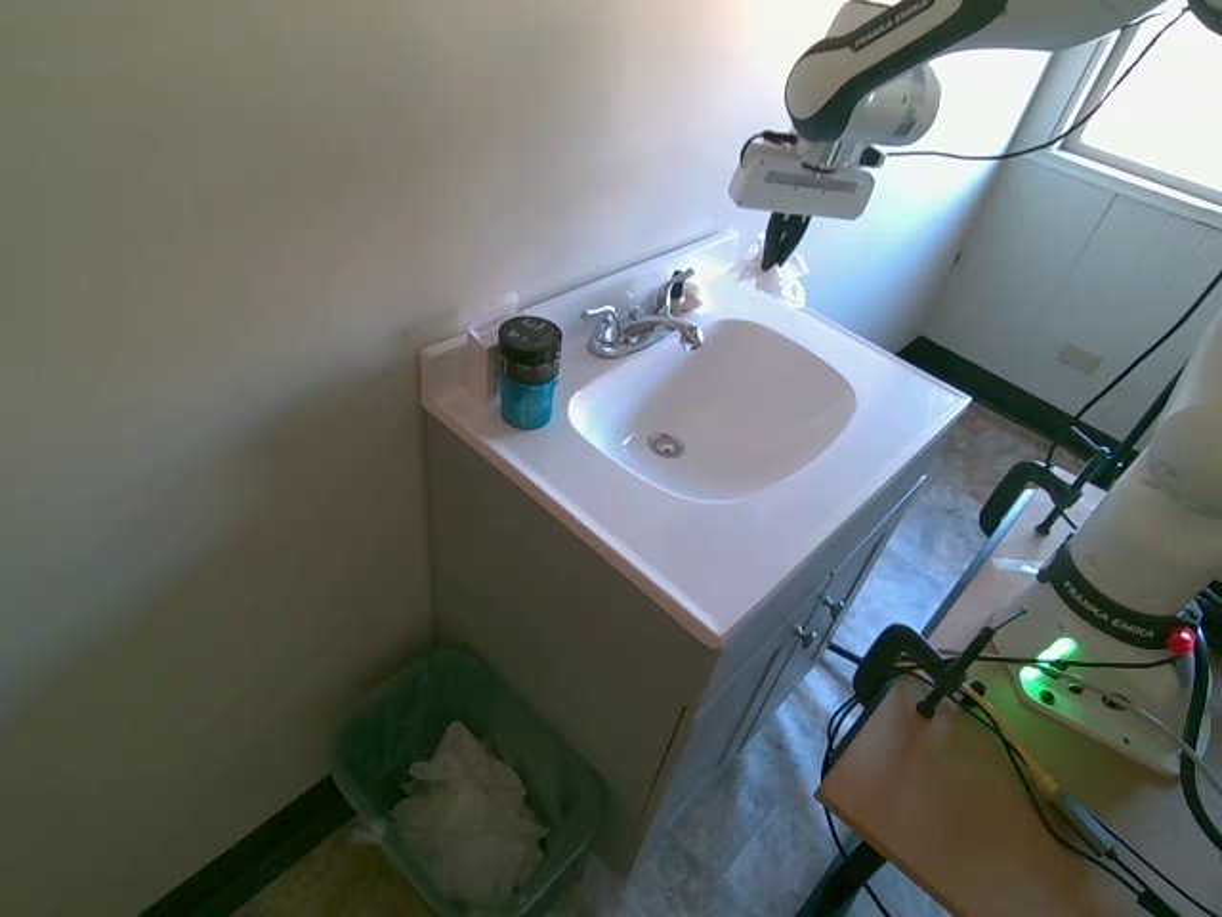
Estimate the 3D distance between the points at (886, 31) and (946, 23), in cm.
6.1
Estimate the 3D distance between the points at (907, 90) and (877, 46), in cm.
9.6
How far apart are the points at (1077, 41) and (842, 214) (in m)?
0.38
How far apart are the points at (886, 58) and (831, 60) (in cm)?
6.5
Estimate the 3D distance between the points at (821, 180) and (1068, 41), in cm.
34.6
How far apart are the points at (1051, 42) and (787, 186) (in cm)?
34.7
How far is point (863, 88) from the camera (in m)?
0.73
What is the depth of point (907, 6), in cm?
68.0
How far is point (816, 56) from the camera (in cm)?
76.5
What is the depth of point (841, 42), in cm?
74.3
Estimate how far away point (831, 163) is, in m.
0.92
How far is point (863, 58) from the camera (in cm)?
72.3
